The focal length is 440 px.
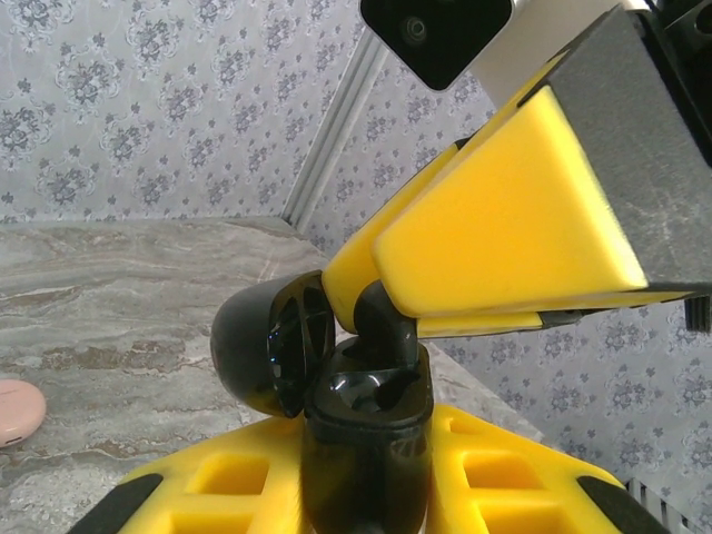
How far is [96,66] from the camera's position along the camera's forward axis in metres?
0.474

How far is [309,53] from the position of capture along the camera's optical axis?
0.698 metres

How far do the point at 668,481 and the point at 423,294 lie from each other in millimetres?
753

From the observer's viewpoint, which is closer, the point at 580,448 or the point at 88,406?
the point at 88,406

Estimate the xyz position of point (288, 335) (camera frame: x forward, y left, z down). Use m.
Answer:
(0.074, 0.012, 0.011)

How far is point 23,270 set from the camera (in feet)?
1.400

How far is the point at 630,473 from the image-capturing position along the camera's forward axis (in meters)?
0.640

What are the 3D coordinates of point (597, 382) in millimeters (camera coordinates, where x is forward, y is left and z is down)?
(651, -356, 172)

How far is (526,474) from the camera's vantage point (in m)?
0.065

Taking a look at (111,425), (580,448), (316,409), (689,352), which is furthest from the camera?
(580,448)

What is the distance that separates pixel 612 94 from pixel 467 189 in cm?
3.0

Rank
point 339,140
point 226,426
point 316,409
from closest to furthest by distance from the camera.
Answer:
point 316,409
point 226,426
point 339,140

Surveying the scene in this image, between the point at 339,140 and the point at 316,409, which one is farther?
the point at 339,140

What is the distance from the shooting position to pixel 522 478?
0.066m

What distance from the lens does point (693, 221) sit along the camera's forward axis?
2.87 inches

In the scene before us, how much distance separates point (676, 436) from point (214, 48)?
82.5 cm

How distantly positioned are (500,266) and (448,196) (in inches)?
0.55

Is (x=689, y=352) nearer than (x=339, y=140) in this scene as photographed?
Yes

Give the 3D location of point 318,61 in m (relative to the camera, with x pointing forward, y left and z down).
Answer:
(0.722, 0.071, -0.342)

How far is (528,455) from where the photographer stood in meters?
0.067

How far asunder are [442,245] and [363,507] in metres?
0.042

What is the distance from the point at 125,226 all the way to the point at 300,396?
1.928 ft

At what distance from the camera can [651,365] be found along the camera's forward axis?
61.3 cm
